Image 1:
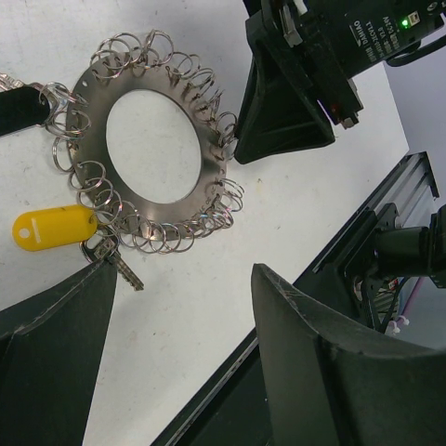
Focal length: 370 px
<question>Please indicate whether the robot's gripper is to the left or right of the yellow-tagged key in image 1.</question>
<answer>right</answer>
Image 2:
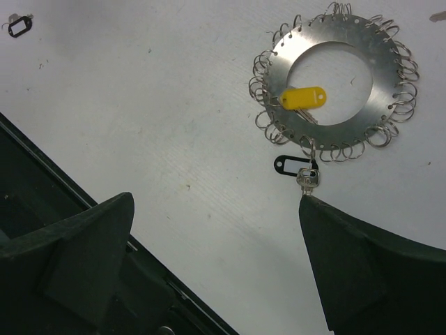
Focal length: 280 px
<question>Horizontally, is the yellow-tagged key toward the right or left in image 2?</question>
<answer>right</answer>
